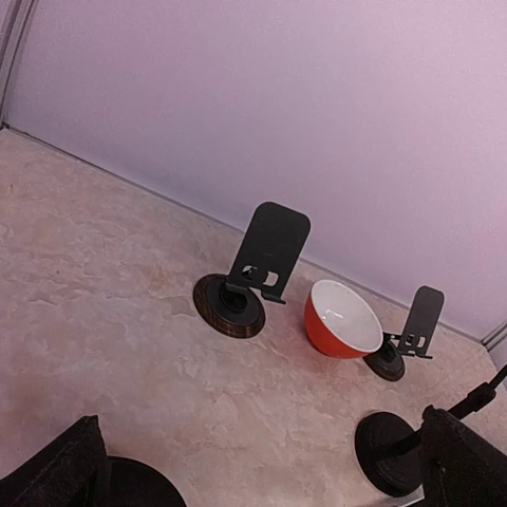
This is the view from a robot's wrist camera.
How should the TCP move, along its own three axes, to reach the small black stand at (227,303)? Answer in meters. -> left: 0.033, then down: 0.147, then forward: 0.289
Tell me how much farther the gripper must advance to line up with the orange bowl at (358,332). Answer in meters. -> 0.323
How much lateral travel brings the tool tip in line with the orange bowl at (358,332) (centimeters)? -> right: 13.6
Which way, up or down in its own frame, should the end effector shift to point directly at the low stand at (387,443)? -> down
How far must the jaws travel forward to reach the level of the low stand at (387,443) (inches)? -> 6.9
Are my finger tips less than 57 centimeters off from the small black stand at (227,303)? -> yes
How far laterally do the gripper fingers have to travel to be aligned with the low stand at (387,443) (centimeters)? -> right: 14.8
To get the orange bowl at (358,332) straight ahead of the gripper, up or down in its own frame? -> down
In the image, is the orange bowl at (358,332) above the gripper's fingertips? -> yes
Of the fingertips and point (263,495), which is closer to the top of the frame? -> the fingertips
